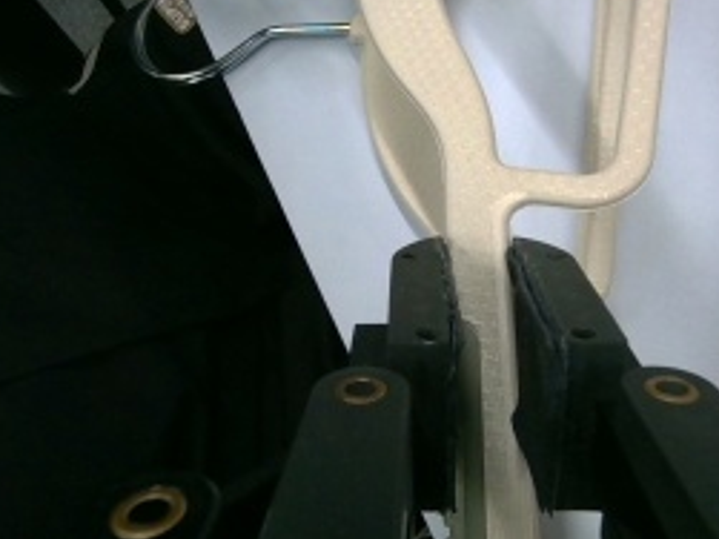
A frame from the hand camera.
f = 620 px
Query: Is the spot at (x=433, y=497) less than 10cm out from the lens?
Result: Yes.
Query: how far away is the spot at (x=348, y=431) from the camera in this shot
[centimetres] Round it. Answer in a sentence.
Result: The range from the camera to the spot at (x=348, y=431) is 6cm.
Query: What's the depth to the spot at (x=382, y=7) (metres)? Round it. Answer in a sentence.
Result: From where the picture was taken, the spot at (x=382, y=7) is about 0.10m away.
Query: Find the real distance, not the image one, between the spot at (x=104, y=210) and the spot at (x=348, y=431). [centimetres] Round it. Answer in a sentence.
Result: The distance from the spot at (x=104, y=210) to the spot at (x=348, y=431) is 23cm.
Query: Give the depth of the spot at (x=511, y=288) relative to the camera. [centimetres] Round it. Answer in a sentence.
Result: In this image, the depth of the spot at (x=511, y=288) is roughly 9cm.
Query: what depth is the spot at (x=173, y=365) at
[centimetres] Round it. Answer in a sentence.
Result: Measured from the camera, the spot at (x=173, y=365) is 24cm away.
